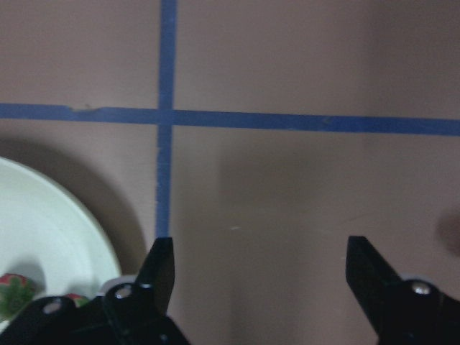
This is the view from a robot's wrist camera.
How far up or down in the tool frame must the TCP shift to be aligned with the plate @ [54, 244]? 0.026 m down.
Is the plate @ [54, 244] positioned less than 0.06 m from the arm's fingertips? No.
